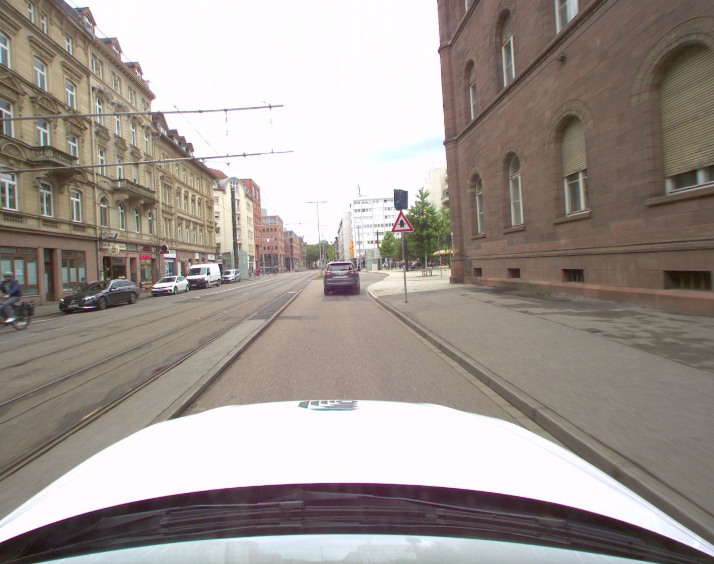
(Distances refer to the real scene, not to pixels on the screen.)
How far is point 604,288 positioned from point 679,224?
2233 millimetres

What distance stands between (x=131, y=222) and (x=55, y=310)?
13.9 meters

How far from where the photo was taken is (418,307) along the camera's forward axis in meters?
11.2

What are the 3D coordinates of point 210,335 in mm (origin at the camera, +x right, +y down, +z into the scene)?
(-3335, 1179, 7951)

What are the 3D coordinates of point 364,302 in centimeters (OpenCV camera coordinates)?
(21, 80, 1464)

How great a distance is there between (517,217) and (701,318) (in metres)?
8.36

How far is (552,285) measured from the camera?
11.5 meters

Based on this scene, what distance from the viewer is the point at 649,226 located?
828 centimetres

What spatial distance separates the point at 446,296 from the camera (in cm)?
1302

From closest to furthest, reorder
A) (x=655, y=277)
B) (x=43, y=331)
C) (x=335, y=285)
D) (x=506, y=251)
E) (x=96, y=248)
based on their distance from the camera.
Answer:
(x=655, y=277) < (x=43, y=331) < (x=506, y=251) < (x=335, y=285) < (x=96, y=248)

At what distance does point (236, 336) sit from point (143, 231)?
2973 cm

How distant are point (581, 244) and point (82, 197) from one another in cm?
2832

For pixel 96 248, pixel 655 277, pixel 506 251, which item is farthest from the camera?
pixel 96 248

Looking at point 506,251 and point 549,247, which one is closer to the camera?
point 549,247

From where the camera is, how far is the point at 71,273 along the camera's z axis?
21870mm

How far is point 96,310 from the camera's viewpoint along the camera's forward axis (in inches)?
650

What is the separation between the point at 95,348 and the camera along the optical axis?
700 cm

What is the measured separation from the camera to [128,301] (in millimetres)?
19211

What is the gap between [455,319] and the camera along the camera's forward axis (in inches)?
341

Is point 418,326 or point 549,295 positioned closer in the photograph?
point 418,326

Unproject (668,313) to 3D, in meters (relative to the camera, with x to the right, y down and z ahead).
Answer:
(5.72, 0.55, 7.39)

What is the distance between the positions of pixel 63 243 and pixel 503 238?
24.9 m

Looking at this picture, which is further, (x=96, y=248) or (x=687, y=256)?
(x=96, y=248)
